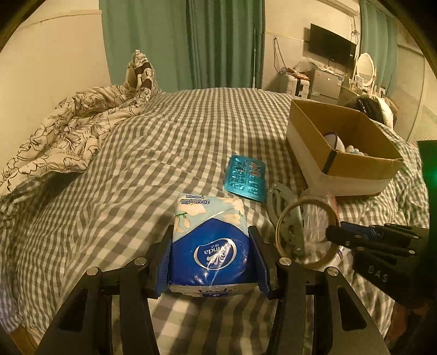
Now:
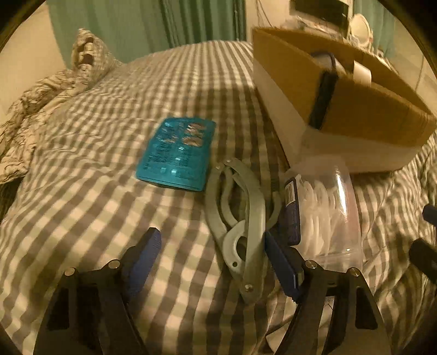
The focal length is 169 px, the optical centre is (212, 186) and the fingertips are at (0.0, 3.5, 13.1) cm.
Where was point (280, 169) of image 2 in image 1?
[302, 192]
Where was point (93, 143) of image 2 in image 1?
[181, 161]
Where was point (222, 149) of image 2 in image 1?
[271, 180]
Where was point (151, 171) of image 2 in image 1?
[235, 187]
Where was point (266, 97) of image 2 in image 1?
[296, 148]
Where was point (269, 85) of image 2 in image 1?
[298, 141]
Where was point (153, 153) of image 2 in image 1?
[233, 176]
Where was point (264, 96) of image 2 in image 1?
[294, 147]
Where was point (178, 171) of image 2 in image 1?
[250, 189]
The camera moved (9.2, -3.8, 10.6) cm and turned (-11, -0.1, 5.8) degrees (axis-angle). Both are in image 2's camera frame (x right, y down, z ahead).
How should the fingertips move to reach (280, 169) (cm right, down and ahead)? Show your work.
Match in image 1: (302, 192)
Lens distortion: too large to triangulate
Estimated depth: about 15.6 cm
Right of the camera: about 6.8 cm
Down from the camera: about -1.8 cm
From the fingertips = (right, down, depth) - fingertips = (6.8, -1.8, 15.6) - (0.0, 3.5, 13.1) = (6.8, -5.3, 2.5) cm
Between the fingers? no
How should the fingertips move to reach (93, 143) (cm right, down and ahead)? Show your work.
Match in image 1: (181, 161)
Lens distortion: too large to triangulate
Estimated depth: about 17.1 cm
Right of the camera: about -15.1 cm
Down from the camera: about -5.5 cm
From the fingertips = (right, down, depth) - fingertips = (-15.1, -5.5, 17.1) - (0.0, 3.5, 13.1) = (-15.1, -9.0, 4.0) cm
Between the fingers? no
